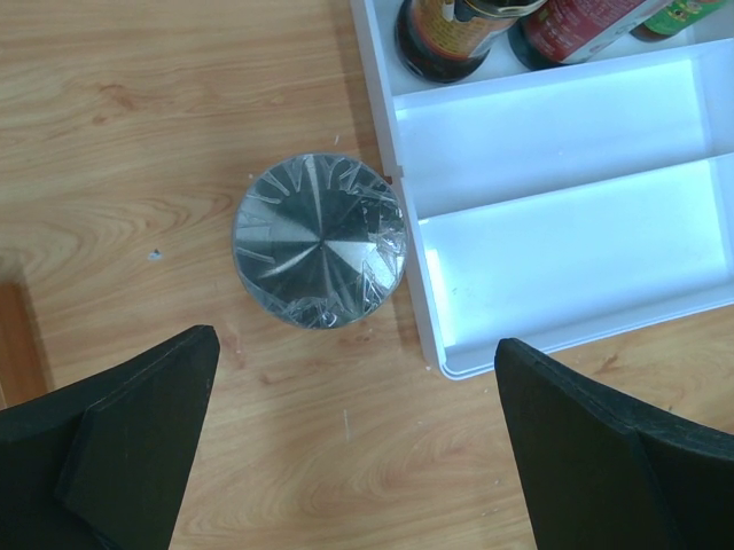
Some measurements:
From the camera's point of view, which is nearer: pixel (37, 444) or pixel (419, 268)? pixel (37, 444)
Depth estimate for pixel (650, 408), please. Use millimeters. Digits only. 92
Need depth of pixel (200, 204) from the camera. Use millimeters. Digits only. 330
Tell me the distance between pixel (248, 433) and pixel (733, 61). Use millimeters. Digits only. 436
